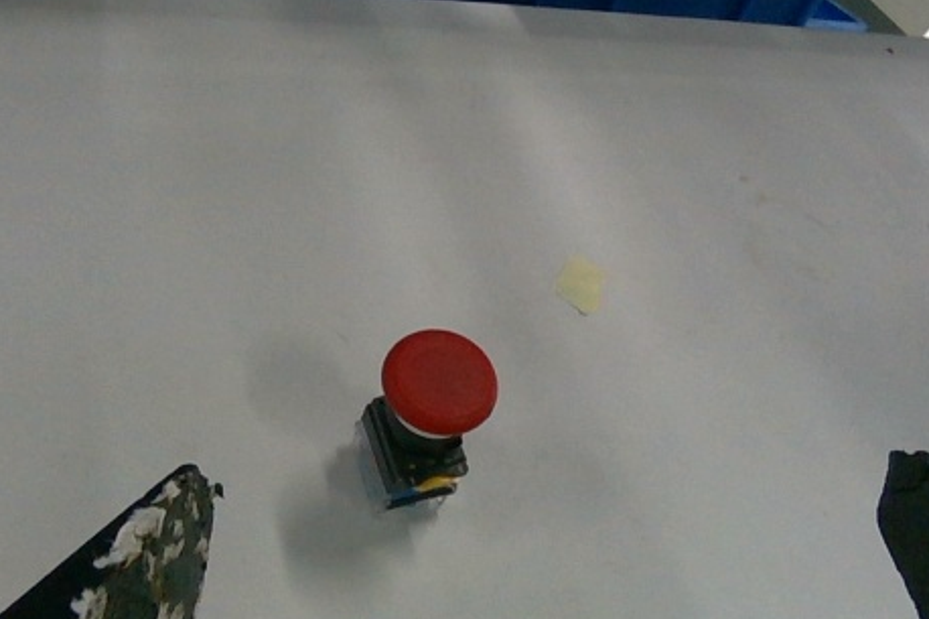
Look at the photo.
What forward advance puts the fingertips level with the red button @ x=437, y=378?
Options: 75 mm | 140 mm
140 mm

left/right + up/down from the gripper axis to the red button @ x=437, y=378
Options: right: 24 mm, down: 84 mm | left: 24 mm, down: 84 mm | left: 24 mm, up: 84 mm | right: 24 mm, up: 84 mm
left: 24 mm, down: 84 mm

